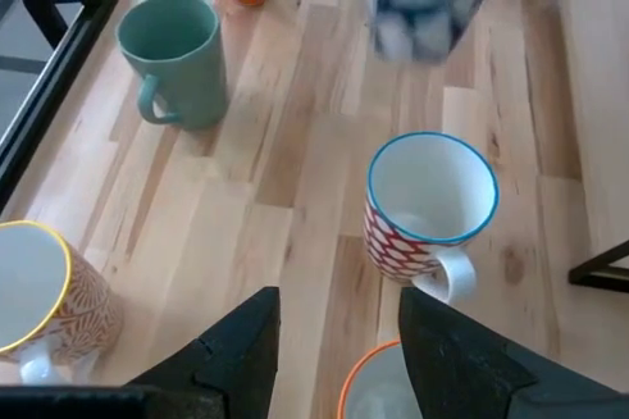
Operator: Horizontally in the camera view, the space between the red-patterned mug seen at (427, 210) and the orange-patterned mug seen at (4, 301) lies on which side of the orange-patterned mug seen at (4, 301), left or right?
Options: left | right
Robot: right
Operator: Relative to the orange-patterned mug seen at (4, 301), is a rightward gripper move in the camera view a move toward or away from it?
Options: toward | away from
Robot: away from
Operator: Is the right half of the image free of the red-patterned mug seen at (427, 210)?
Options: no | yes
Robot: no
